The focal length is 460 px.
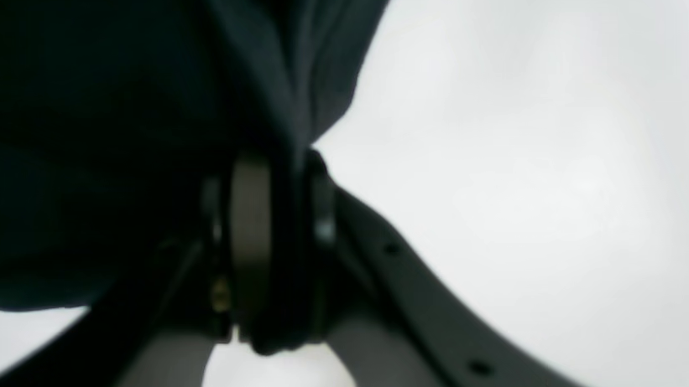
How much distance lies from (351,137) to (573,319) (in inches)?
3.28

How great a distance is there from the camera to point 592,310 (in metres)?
0.142

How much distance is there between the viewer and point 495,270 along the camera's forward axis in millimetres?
142

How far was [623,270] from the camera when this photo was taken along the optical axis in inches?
5.54

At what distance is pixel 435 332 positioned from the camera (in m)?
0.063

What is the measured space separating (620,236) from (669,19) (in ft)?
0.192

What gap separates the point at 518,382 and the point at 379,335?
0.021 metres

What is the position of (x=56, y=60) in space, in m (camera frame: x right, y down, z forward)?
(-0.079, -0.037, 0.117)

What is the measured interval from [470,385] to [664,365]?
120 millimetres

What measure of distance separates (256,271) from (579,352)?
0.104 m

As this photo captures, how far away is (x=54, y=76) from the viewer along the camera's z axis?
118 millimetres

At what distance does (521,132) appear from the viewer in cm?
13.7

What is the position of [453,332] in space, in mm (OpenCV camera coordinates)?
(14, 19, 63)

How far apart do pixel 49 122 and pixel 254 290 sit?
0.260ft

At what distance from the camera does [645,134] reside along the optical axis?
137mm

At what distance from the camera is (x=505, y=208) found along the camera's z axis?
0.140 m

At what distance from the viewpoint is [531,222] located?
0.140 metres

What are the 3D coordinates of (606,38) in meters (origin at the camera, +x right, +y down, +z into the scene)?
(0.069, -0.041, 0.134)
